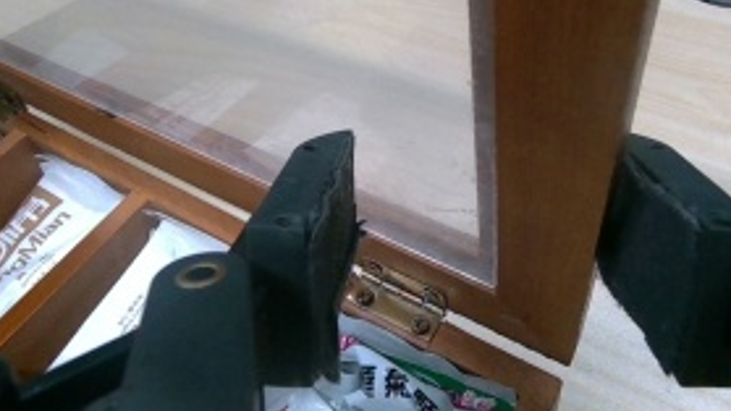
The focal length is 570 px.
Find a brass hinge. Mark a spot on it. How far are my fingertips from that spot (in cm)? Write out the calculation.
Where the fingertips would meet: pixel (470, 179), depth ≈ 11.2 cm
Brass hinge: pixel (391, 299), depth ≈ 13.7 cm
Ahead = object depth - fingertip depth = 13.7 - 11.2 = 2.5 cm
Right of the fingertips ≈ -1.7 cm
Down from the fingertips ≈ 3.1 cm
Distance = sqrt(ahead^2 + right^2 + down^2) = sqrt(2.5^2 + (-1.7)^2 + 3.1^2) = 4.3 cm
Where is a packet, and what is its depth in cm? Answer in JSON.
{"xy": [69, 200], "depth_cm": 19.1}
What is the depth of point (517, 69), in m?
0.07
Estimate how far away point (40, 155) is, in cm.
19.3
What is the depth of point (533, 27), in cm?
6.2
